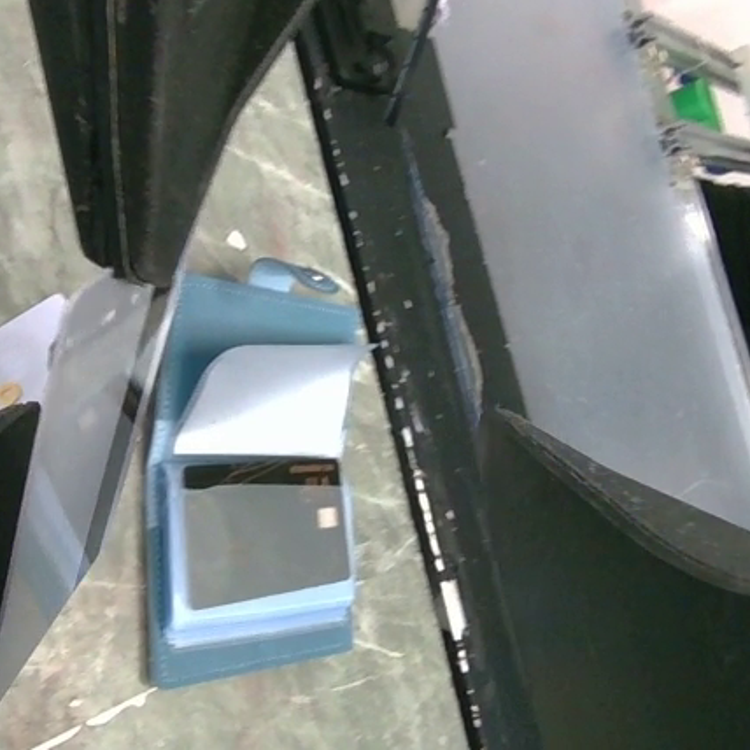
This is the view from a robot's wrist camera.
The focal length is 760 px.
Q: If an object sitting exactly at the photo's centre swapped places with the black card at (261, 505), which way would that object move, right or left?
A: Left.
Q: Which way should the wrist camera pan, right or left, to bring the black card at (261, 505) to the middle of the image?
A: Left.
